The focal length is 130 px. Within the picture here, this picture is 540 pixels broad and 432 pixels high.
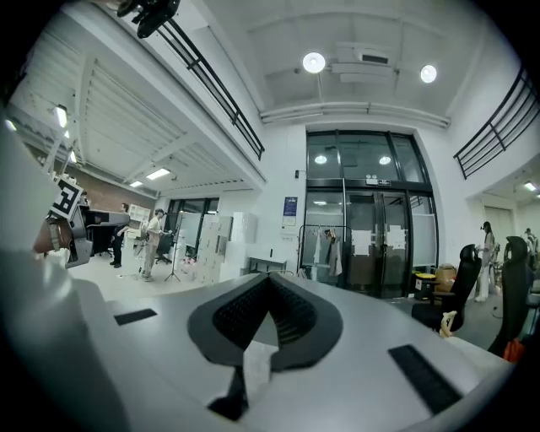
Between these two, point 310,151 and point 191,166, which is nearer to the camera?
point 191,166

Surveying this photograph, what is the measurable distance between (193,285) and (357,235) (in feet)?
12.59

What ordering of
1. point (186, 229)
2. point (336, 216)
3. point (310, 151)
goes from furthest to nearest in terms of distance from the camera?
point (186, 229) > point (310, 151) > point (336, 216)

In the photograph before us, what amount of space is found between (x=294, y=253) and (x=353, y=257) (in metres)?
1.30

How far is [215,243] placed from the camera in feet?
8.97

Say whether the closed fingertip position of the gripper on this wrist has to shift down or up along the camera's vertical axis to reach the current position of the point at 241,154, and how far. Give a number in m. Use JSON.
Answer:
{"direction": "up", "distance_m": 1.153}

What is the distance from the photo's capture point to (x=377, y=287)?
2004mm

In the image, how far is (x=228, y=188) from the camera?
137.63 inches

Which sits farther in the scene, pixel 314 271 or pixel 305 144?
pixel 305 144

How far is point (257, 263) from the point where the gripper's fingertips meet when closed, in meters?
2.77

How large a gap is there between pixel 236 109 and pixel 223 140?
3.756ft

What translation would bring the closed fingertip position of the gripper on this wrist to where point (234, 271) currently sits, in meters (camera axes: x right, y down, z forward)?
(-0.680, 1.090, 2.248)

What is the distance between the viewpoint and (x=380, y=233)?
2.25m

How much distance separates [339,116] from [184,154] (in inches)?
164.36

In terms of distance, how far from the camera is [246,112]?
9.172 ft

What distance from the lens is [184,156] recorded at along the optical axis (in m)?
2.37

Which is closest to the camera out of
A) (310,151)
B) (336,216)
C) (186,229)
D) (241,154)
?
(241,154)

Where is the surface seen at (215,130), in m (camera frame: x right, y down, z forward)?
(-0.783, -1.205, 1.578)

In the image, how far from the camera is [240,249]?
245.1 cm

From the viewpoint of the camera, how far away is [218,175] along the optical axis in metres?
3.23

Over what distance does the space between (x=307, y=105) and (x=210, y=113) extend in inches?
110.62

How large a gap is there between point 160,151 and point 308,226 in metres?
3.58

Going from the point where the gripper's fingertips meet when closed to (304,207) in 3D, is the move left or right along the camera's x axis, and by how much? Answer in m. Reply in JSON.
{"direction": "right", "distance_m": 0.758}

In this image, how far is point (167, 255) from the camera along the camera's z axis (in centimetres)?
382.4

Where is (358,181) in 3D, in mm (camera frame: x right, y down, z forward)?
(2076, -746, 2608)

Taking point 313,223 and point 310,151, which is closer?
point 313,223

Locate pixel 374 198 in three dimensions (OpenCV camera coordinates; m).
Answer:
(2.401, -0.342, 2.451)
